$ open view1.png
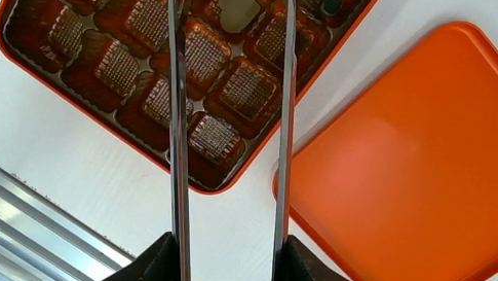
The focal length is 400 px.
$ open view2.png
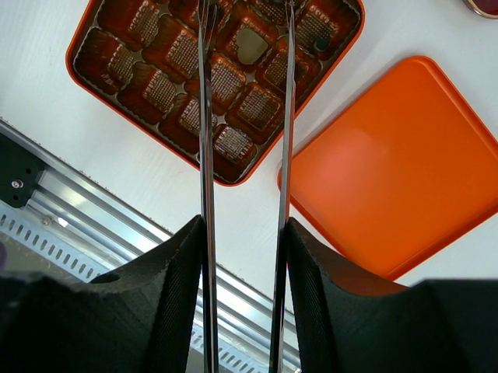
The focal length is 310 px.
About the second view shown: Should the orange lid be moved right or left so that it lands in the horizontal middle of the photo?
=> Left.
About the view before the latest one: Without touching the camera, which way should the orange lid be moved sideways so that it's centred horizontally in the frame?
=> Left.
